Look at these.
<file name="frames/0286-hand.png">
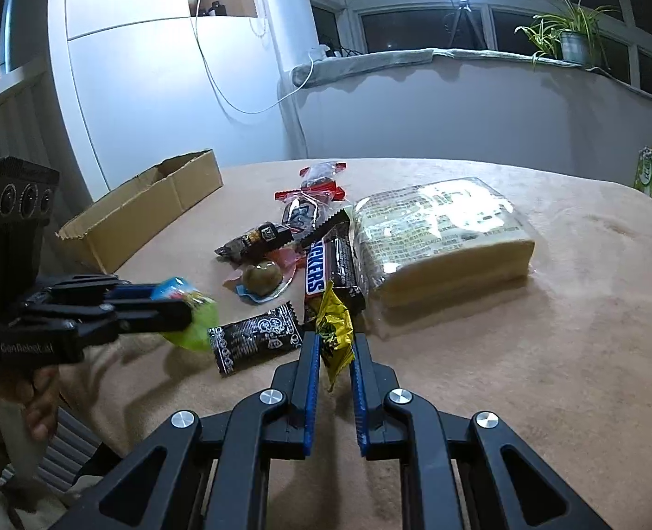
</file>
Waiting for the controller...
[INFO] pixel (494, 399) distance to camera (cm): 10.1
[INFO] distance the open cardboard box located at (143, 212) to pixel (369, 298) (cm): 30.1
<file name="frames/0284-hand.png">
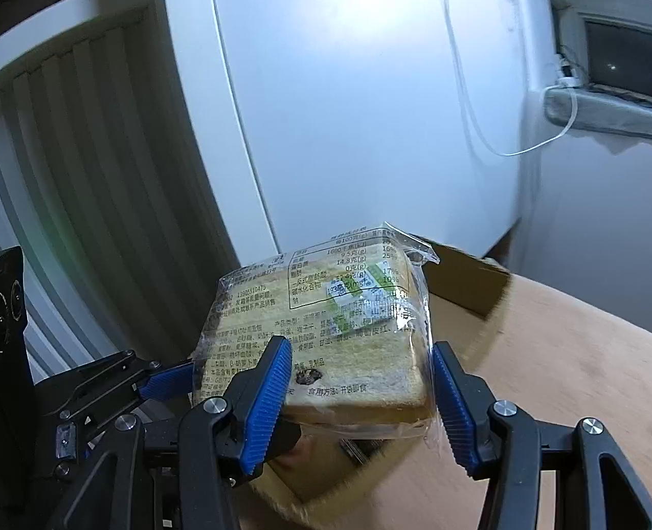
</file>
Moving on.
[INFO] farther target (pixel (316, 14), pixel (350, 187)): pixel (350, 187)
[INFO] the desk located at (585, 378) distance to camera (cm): 19.1
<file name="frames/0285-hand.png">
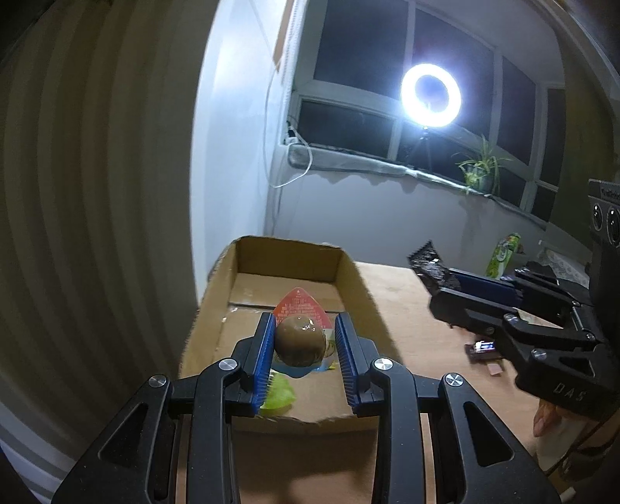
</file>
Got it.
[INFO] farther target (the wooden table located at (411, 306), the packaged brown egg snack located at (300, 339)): wooden table
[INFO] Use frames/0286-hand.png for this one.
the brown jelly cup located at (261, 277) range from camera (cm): 18.5
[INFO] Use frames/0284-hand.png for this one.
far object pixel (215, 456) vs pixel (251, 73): pixel (251, 73)
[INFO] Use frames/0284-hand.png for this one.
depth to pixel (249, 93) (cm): 21.5
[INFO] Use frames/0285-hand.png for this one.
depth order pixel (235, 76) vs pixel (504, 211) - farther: pixel (504, 211)
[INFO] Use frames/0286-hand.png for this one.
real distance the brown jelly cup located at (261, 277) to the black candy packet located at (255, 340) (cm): 4.9
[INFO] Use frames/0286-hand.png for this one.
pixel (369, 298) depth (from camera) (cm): 16.7
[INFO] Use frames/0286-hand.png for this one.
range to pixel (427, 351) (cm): 13.2
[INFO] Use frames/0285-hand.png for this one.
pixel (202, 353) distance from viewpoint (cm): 18.0
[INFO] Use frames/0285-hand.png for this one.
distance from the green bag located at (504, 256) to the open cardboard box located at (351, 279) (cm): 106.3
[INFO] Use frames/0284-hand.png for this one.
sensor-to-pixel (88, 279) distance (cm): 29.3
